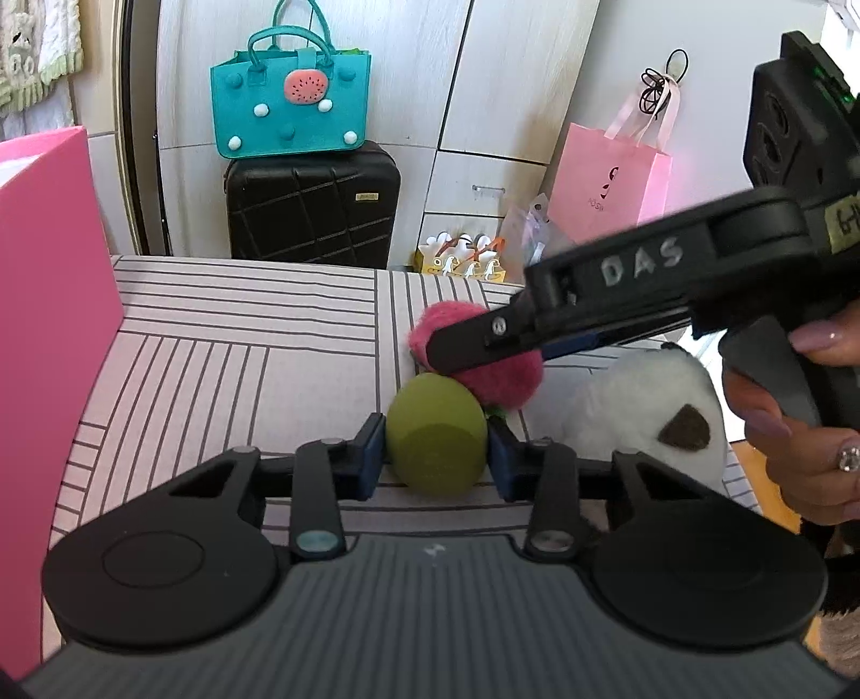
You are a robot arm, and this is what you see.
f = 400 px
1. Hey, how wide's the green egg-shaped sponge at x=434, y=423 (cm)?
approx. 3.4 centimeters
2. What is the depth value of the pink paper bag at x=610, y=185 (cm)?
approx. 73.0 centimeters
3. Please estimate how far the green egg-shaped sponge at x=434, y=423 lies from the pink paper bag at x=610, y=185. Use cm.
approx. 77.7 centimeters
